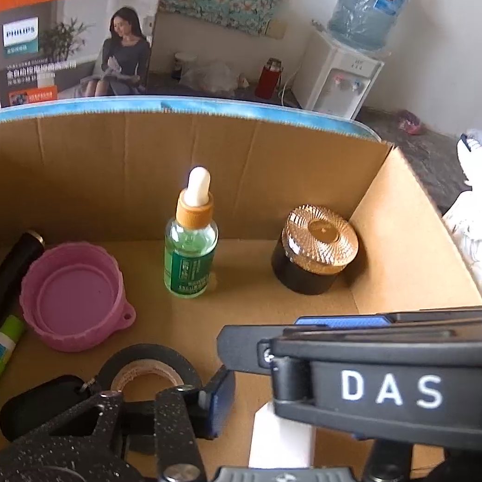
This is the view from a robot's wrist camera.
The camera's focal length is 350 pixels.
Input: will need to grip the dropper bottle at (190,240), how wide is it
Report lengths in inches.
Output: Something like 1.3 inches.
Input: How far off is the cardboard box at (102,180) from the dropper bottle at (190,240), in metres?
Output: That's roughly 0.077 metres.
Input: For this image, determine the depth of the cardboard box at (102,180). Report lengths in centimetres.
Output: The depth is 19.7 centimetres.
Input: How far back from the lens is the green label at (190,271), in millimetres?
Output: Depth: 215 millimetres.
